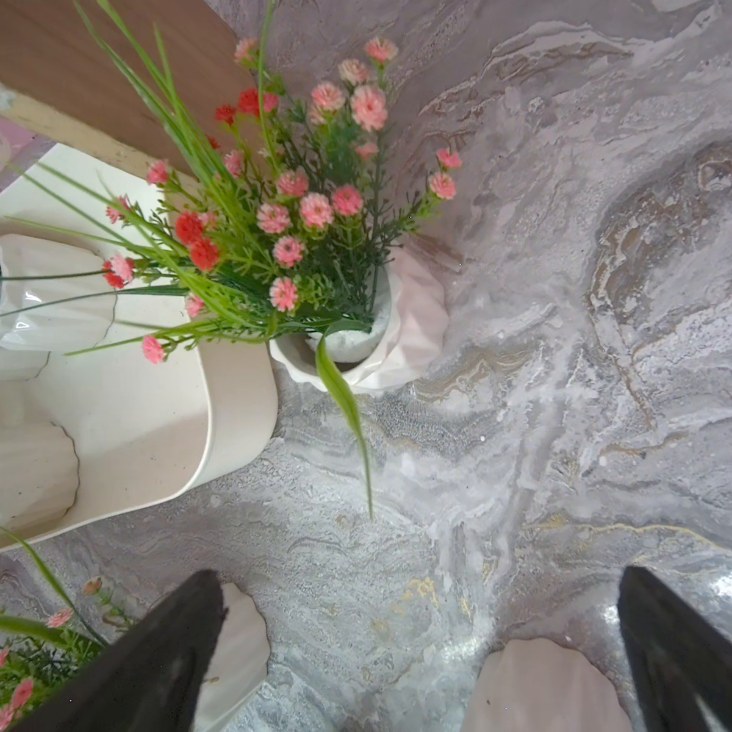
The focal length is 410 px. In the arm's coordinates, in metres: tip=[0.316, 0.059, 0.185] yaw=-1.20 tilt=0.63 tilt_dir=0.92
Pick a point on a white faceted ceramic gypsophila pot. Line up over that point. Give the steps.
White faceted ceramic gypsophila pot: pixel (403, 341)
Spot straight below the gripper: (514, 464)
Error right in the image: about -0.048 m
Error up in the image: about 0.066 m
Image right, in the arm's axes = (cos(yaw), sin(yaw)) = (cos(-1.20), sin(-1.20)) = (0.362, -0.932)
Image up, in the arm's axes = (-sin(yaw), cos(yaw)) = (0.932, 0.362)
Move = error right * image right + error up * image up = -0.048 * (0.362, -0.932) + 0.066 * (0.932, 0.362) = (0.044, 0.069) m
Goal = tip + move = (0.316, 0.059) + (0.044, 0.069) = (0.360, 0.128) m
Distance to move = sqrt(0.044^2 + 0.069^2) = 0.082 m
Already lined up (within 0.02 m)? 0.082 >= 0.02, so no
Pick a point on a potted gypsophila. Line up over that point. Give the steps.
Potted gypsophila: pixel (277, 242)
Spot straight below the gripper: (514, 464)
Error right in the image: about -0.065 m
Error up in the image: about 0.092 m
Image right, in the arm's axes = (cos(yaw), sin(yaw)) = (cos(-1.20), sin(-1.20)) = (0.362, -0.932)
Image up, in the arm's axes = (-sin(yaw), cos(yaw)) = (0.932, 0.362)
Move = error right * image right + error up * image up = -0.065 * (0.362, -0.932) + 0.092 * (0.932, 0.362) = (0.062, 0.094) m
Goal = tip + move = (0.316, 0.059) + (0.062, 0.094) = (0.378, 0.153) m
Distance to move = sqrt(0.062^2 + 0.094^2) = 0.113 m
Already lined up (within 0.02 m)? 0.113 >= 0.02, so no
